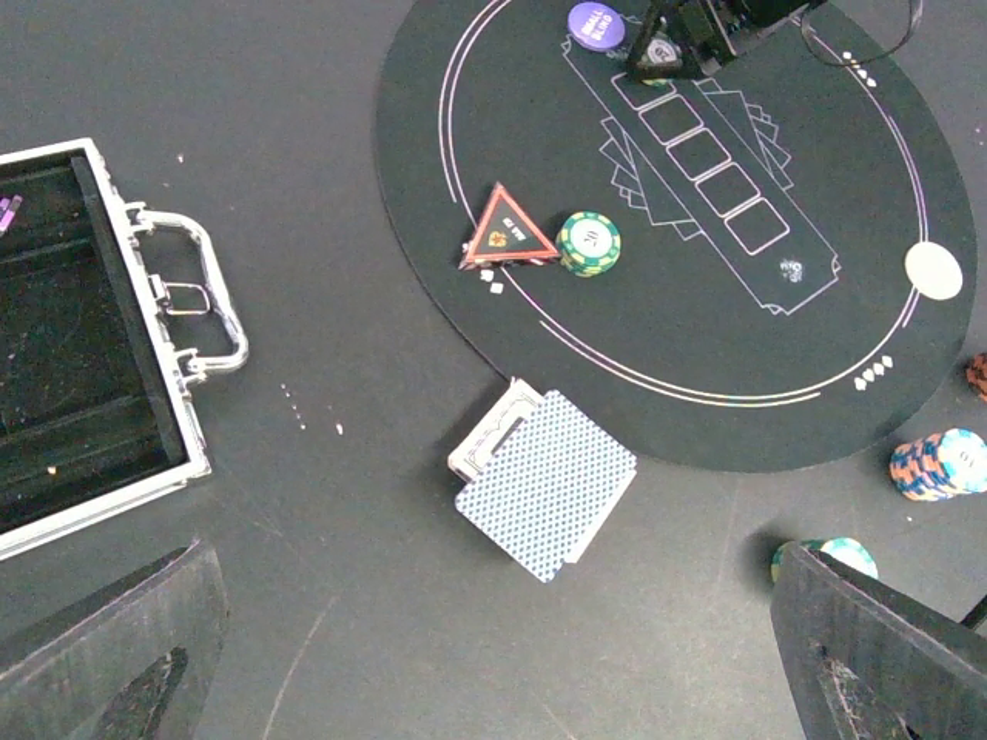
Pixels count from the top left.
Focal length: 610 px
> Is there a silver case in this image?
yep
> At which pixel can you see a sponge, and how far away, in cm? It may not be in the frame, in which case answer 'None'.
None
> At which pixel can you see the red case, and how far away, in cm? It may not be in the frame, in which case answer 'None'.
None
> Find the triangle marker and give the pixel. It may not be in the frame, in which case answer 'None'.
column 509, row 232
